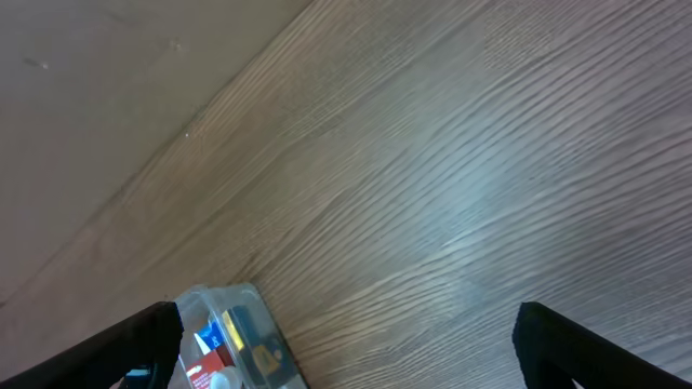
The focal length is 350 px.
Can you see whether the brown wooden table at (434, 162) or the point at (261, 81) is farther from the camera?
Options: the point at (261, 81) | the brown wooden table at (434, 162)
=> the point at (261, 81)
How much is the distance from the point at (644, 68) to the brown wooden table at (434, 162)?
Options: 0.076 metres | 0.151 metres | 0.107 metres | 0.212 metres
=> 0.212 metres
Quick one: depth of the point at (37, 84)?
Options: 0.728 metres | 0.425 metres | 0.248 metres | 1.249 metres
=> 0.425 metres
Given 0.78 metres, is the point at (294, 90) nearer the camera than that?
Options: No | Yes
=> Yes
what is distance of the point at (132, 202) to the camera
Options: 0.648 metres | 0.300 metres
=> 0.648 metres
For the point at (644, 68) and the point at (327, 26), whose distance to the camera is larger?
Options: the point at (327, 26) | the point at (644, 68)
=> the point at (327, 26)
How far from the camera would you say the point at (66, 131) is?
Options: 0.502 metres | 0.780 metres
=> 0.502 metres
